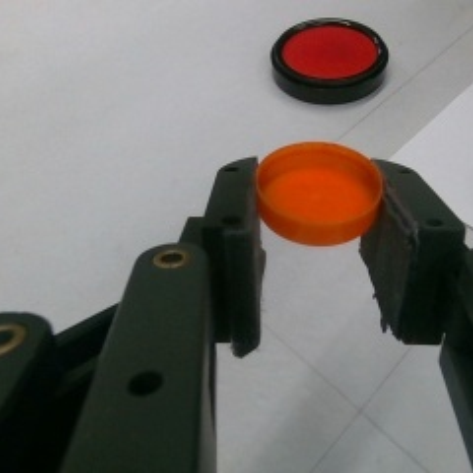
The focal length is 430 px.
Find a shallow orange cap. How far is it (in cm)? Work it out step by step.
Pixel: (320, 196)
Edge pixels: (257, 194), (381, 194)
Size in the image = 381 − 257 = 124 px
Physical size ≈ 2.6 cm
Depth = focal length × physical size / size in the image = 430 × 2.6 / 124 = 9.0 cm
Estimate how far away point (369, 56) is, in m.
0.248
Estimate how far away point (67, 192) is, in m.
0.213
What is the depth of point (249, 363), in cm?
16.1
